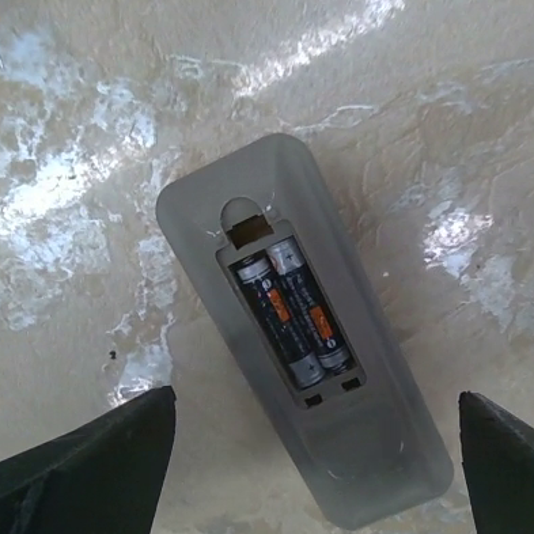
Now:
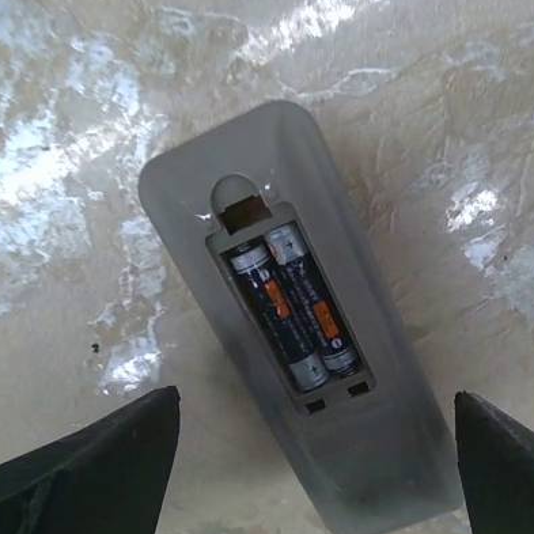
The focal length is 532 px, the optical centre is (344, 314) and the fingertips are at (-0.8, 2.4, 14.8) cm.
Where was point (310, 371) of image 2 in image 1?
[308, 369]
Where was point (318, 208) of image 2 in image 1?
[313, 225]
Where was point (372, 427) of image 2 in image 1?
[364, 419]
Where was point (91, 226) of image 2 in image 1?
[111, 244]
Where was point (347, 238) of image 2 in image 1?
[339, 251]
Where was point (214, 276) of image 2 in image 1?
[222, 286]
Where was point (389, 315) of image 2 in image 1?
[378, 319]
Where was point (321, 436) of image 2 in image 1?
[318, 429]
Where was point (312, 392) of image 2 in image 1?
[310, 388]
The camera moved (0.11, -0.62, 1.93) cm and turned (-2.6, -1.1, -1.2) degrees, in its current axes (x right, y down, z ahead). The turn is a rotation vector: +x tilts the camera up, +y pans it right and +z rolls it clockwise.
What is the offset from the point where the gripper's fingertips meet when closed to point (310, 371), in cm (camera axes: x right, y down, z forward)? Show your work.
Match in image 1: (308, 369)
Lens distortion: small
With the camera's turn undone = (308, 369) rotated by (2.6, 1.1, 1.2) degrees = (317, 344)
Parallax in y = 344 - 371 = -27 px
Pixels from centre = 344 - 314 = 30 px
Depth = (focal length * move down - pixels from centre * move ahead) / parallax = (532 * (-0.62) - 30 * 1.93) / (-27) = (-329.84 - 57.9) / (-27) = -387.74 / (-27) = 14.4 cm
Right of the camera = (x - centre x) * depth / focal length = (310 - 344) * 14.4 / 532 = -0.9 cm
Down from the camera = (y - centre y) * depth / focal length = (371 - 314) * 14.4 / 532 = 1.5 cm
From the fingertips = (right, down, depth) - fingertips = (-0.9, 1.5, 14.4) - (-0.8, 2.4, 14.8) = (-0.1, -0.9, -0.4) cm
Would closing now pinch that exact spot? yes
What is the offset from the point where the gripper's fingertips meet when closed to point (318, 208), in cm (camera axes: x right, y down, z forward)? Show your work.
Match in image 1: (313, 225)
Lens distortion: small
With the camera's turn undone = (313, 225) rotated by (2.6, 1.1, 1.2) degrees = (325, 200)
Parallax in y = 200 - 208 = -8 px, too small to triangulate
Depth by eye: about 13.4 cm
Right of the camera = (x - centre x) * depth / focal length = (318 - 344) * 13.4 / 532 = -0.7 cm
Down from the camera = (y - centre y) * depth / focal length = (208 - 314) * 13.4 / 532 = -2.7 cm
From the fingertips = (right, down, depth) - fingertips = (-0.7, -2.7, 13.4) - (-0.8, 2.4, 14.8) = (0.1, -5.1, -1.4) cm
Would closing now pinch that exact spot? no
